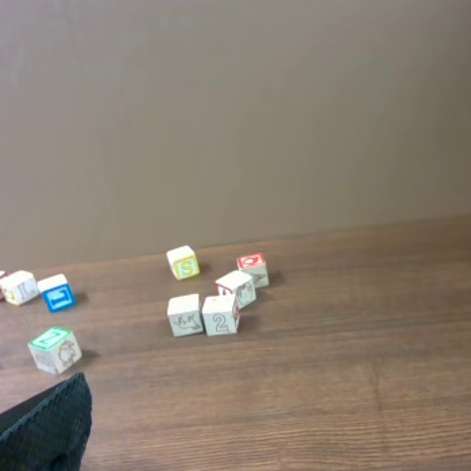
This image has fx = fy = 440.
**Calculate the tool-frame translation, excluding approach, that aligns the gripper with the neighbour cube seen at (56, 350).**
Left: 23.2 cm, then down: 19.0 cm

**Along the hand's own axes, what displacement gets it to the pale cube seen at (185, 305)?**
Left: 12.0 cm, then down: 17.2 cm, then forward: 30.4 cm

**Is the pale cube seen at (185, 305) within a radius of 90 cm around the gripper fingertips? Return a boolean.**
True

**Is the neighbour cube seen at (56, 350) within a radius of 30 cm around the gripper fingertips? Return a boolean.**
False

